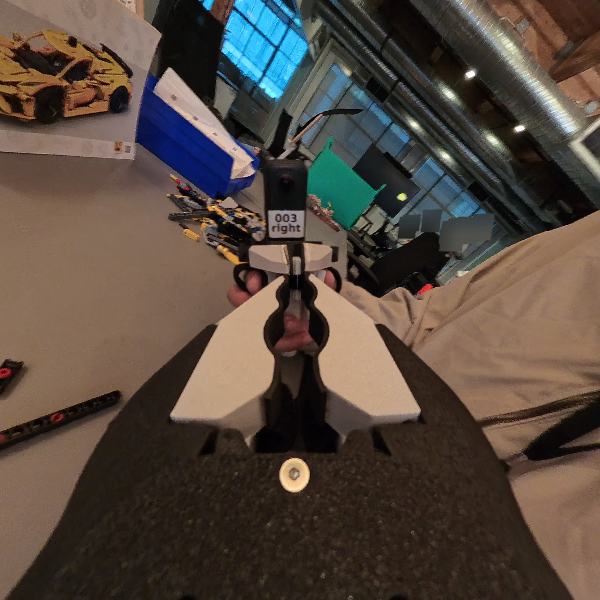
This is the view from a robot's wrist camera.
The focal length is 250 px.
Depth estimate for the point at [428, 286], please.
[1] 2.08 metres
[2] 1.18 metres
1
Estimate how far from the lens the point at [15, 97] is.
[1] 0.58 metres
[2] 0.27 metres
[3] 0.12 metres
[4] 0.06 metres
2
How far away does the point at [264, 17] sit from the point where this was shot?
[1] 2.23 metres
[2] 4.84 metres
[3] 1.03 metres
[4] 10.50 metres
2
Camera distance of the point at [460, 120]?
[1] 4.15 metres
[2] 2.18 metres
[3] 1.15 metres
1
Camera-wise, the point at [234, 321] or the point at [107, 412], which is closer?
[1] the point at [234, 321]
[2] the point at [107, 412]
1
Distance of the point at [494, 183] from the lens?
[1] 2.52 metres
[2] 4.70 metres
2
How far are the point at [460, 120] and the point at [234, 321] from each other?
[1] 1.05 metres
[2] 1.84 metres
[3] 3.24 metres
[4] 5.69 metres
4
